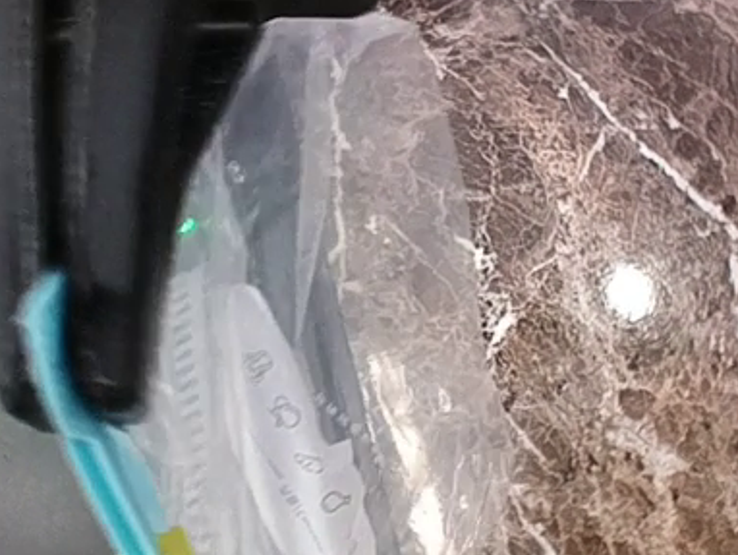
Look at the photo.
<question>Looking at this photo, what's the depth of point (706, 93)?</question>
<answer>33.8 centimetres</answer>
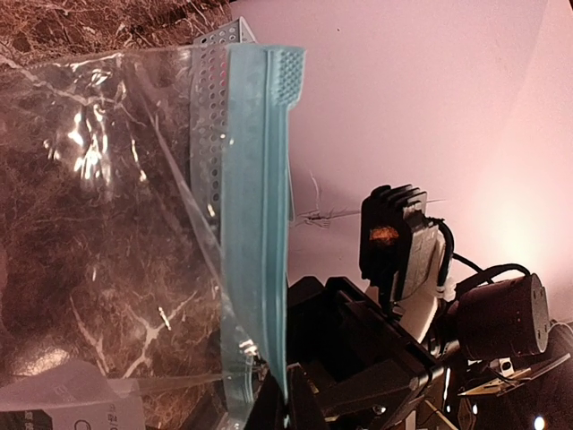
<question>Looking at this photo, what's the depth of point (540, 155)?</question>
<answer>54.3 centimetres</answer>
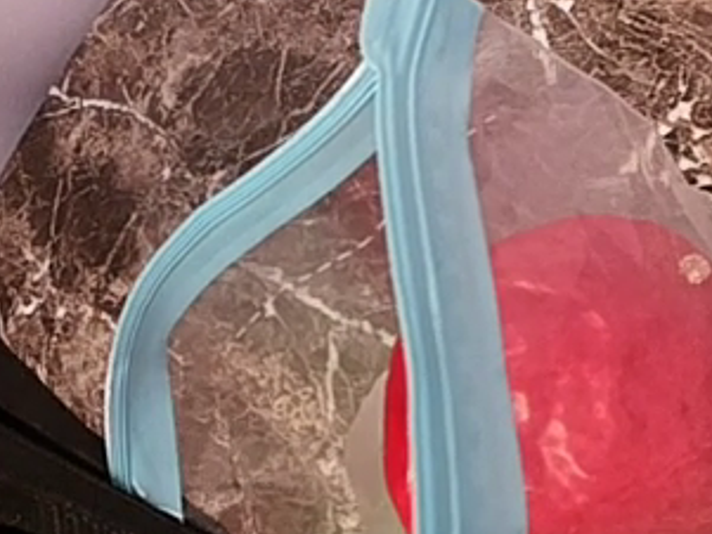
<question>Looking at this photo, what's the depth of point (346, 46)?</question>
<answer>39.7 centimetres</answer>
